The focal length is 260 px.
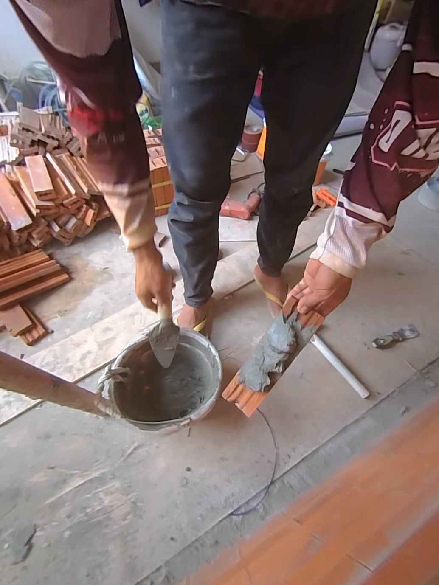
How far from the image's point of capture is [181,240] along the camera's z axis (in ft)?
2.148

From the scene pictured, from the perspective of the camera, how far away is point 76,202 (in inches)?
37.90

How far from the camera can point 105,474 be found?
632mm

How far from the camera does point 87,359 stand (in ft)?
2.538

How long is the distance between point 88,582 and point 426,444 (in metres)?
0.719

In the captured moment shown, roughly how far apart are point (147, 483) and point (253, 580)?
1.105 ft

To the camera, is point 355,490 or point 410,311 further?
point 410,311

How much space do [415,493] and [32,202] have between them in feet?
4.041

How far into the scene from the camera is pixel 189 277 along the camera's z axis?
73.5 centimetres

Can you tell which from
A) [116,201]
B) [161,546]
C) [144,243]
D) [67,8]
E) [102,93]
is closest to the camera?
[67,8]

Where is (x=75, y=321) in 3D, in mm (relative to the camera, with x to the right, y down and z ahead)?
(-482, 96, 863)

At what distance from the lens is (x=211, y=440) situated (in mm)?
675

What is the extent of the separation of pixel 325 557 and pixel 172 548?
406mm

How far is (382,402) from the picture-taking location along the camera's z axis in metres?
0.751

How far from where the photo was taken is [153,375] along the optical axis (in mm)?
708

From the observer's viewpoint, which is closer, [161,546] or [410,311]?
[161,546]

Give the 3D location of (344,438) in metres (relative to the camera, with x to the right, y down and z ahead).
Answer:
(0.340, 0.395, 0.699)

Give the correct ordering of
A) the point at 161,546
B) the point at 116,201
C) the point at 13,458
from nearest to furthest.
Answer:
1. the point at 116,201
2. the point at 161,546
3. the point at 13,458

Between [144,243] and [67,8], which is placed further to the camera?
[144,243]

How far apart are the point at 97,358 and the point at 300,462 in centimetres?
63.3

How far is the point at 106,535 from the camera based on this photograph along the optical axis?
57.2 cm

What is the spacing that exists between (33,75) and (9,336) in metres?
1.371

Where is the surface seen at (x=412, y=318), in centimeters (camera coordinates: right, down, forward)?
(67.7, 9.0, 90.9)
